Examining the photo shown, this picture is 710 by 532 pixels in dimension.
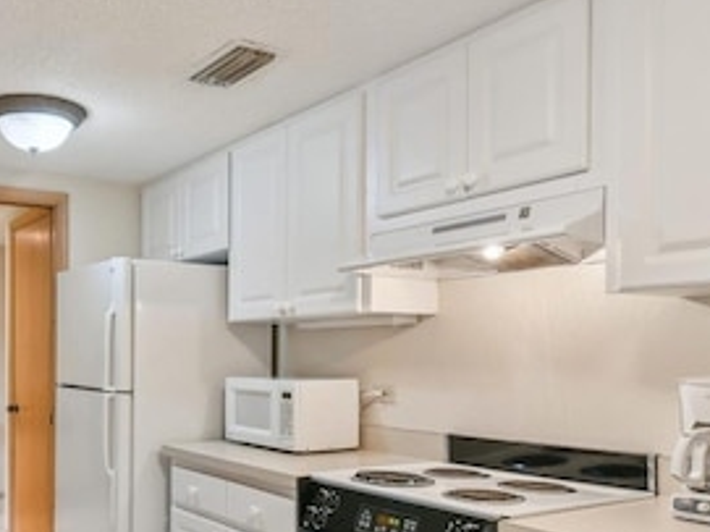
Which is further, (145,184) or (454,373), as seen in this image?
(145,184)

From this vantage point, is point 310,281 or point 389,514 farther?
point 310,281

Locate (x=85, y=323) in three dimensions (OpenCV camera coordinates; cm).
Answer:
(-119, 25, 306)

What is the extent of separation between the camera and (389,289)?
2.59 metres

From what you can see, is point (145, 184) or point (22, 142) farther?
point (145, 184)

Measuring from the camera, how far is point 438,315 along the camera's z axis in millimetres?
2709

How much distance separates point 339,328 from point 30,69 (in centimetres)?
155

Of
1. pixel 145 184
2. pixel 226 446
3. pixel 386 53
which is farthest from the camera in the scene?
pixel 145 184

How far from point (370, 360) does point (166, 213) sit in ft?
4.34

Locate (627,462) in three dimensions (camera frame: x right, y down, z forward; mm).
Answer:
(691, 536, 2152)

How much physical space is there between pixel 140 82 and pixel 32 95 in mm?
398

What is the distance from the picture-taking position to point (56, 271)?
348 centimetres

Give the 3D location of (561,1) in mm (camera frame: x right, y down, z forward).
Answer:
(470, -640, 2104)

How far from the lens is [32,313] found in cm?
382

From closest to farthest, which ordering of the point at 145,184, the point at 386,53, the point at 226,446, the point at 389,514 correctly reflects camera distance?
1. the point at 389,514
2. the point at 386,53
3. the point at 226,446
4. the point at 145,184

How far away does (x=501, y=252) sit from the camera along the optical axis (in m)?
2.21

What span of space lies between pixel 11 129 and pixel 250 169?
973 mm

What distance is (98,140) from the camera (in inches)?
118

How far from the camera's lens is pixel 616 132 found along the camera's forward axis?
6.46 ft

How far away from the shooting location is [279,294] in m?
2.81

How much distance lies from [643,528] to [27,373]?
3215mm

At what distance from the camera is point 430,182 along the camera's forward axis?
7.62 feet

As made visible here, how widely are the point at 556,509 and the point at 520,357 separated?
0.69 meters
